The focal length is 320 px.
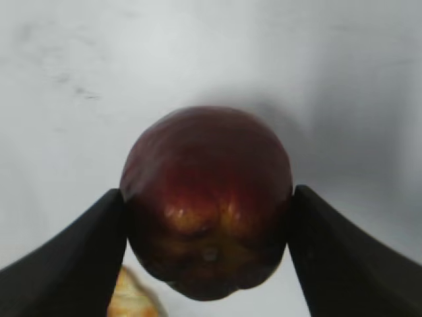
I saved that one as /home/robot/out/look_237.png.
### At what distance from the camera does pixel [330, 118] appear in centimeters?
around 18.5cm

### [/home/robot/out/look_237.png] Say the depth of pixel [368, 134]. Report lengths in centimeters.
around 18.7cm

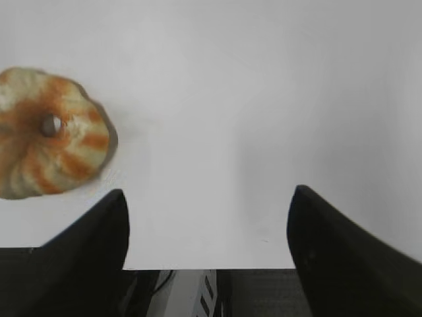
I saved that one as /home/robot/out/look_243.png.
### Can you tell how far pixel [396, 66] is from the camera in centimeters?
around 25.4cm

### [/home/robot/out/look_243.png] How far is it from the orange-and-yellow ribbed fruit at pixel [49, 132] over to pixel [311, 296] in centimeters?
around 23.7cm

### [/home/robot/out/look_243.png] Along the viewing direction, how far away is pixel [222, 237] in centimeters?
around 28.7cm

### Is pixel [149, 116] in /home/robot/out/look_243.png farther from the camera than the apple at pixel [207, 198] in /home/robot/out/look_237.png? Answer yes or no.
yes

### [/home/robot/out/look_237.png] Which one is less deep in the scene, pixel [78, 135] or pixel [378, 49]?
pixel [378, 49]

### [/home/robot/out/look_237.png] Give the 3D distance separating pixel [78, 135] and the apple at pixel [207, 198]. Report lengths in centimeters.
around 13.5cm

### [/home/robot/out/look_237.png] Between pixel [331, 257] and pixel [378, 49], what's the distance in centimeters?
around 12.7cm

